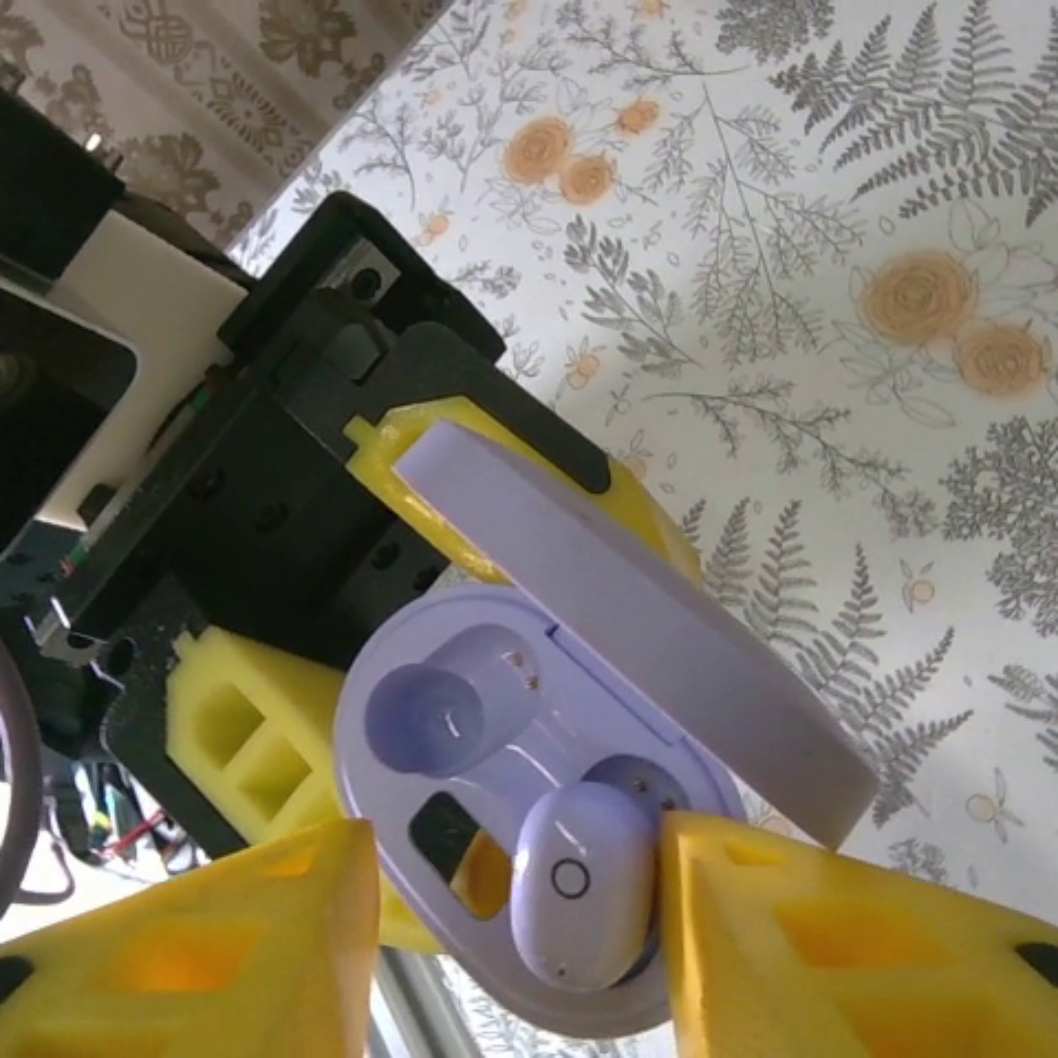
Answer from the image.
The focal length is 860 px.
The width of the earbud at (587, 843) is 15 millimetres.
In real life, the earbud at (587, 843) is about 21 millimetres long.
